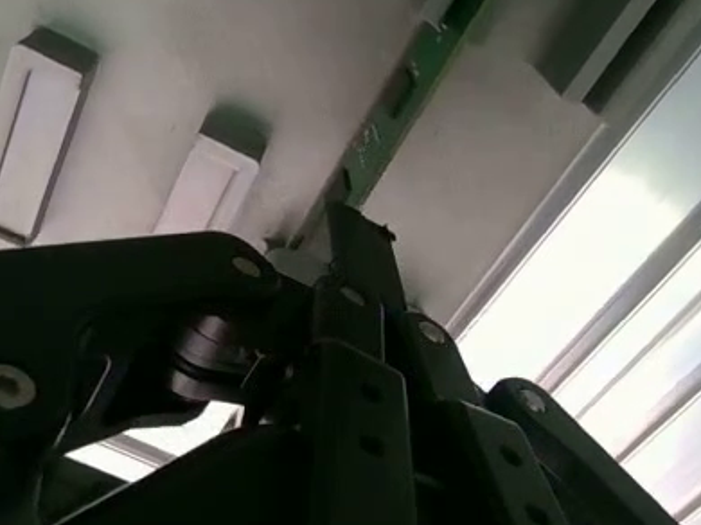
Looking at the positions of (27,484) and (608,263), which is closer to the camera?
(27,484)

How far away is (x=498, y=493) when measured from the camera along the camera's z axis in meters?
0.09

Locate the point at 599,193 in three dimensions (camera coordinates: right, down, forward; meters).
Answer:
(0.069, -0.019, 0.204)

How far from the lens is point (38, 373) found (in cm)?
7.4

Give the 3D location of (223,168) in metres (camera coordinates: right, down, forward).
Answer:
(-0.032, -0.024, 0.179)

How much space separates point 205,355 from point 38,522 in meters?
0.04

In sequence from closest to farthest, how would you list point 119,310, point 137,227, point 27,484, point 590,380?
point 27,484 < point 119,310 < point 137,227 < point 590,380

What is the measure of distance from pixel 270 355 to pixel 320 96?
0.09 m

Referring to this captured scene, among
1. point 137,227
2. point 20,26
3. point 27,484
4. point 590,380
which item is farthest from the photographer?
point 590,380

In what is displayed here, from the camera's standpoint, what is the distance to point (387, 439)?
8.8 centimetres

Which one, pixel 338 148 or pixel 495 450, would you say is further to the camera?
pixel 338 148

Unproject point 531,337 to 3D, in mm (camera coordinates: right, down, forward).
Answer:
(57, 24, 229)

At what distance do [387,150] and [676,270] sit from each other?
0.352 ft

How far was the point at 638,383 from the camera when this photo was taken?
0.24 meters

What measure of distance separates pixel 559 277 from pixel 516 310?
0.02 meters

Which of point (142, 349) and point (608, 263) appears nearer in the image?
point (142, 349)

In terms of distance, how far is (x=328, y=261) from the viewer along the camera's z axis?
5.75 inches

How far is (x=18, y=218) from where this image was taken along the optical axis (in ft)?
0.62

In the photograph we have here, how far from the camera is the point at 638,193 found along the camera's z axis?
204 mm

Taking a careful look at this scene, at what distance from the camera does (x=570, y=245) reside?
212 millimetres

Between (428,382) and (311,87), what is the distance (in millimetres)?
94

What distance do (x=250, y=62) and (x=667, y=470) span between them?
0.20 m

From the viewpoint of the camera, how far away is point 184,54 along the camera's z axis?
0.18 m
